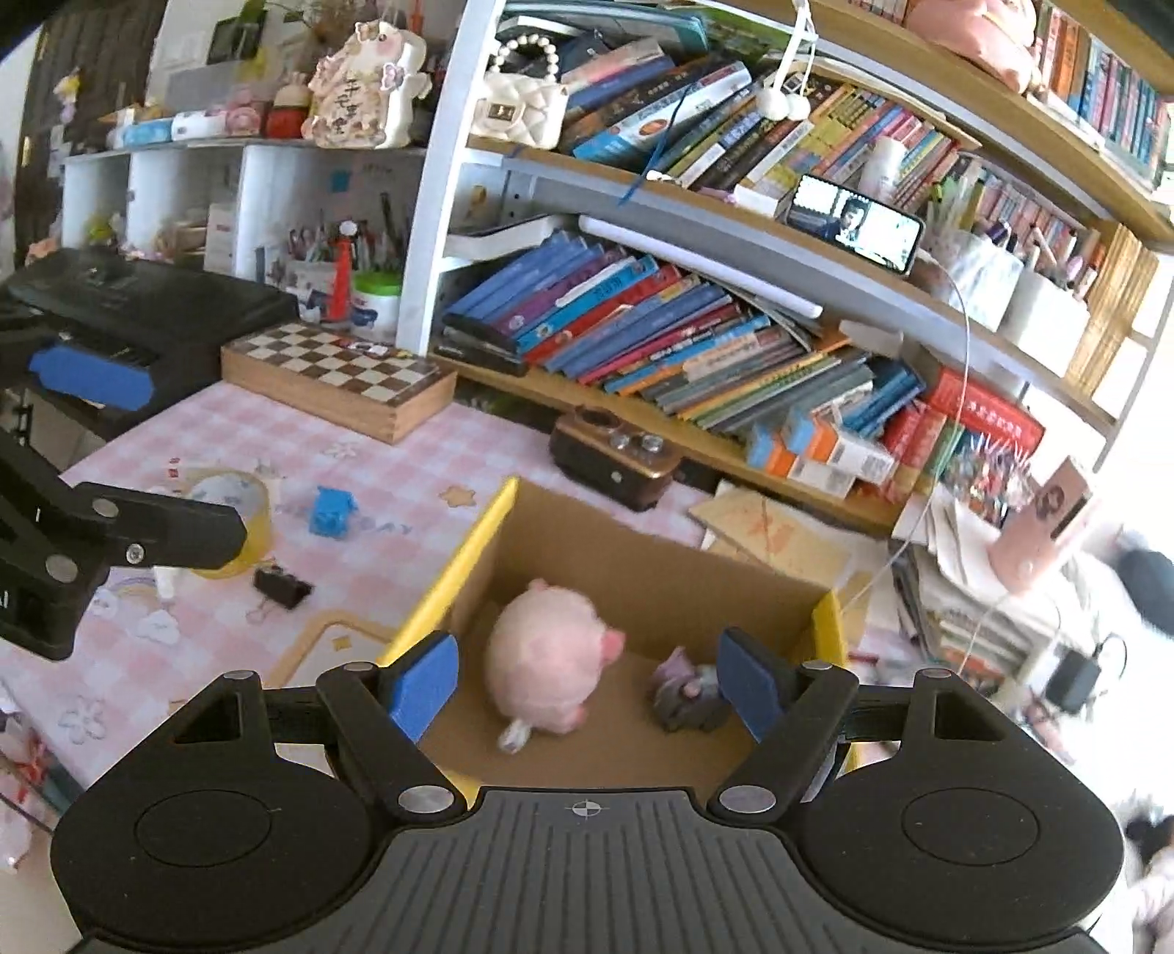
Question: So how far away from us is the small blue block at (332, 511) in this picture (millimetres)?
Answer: ~425mm

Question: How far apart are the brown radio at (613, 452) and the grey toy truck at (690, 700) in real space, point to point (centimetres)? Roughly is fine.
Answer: ~29cm

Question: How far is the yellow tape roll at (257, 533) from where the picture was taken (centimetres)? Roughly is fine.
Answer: ~37cm

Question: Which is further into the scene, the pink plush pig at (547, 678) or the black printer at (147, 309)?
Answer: the black printer

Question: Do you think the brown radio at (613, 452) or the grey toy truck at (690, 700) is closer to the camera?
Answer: the grey toy truck

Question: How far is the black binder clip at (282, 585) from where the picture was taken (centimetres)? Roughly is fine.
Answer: ~36cm

